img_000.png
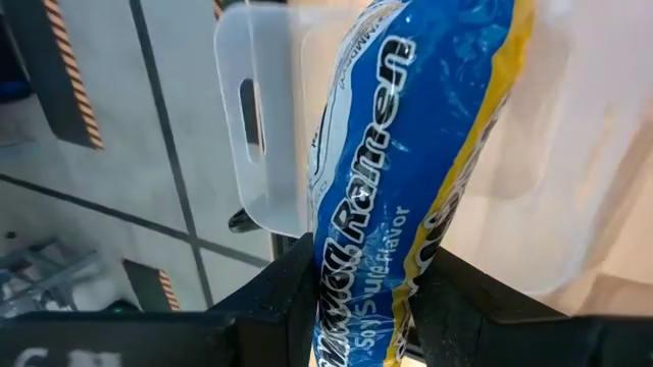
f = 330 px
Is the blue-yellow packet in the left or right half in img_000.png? right
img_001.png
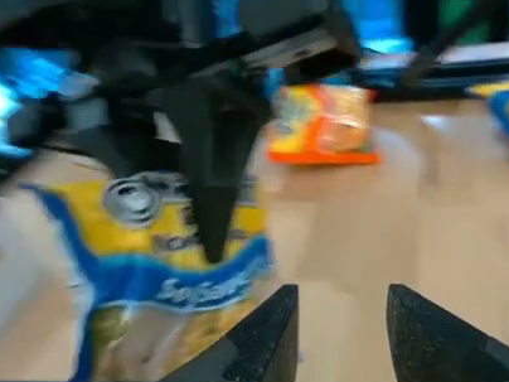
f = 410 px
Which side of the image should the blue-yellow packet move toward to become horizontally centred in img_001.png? right
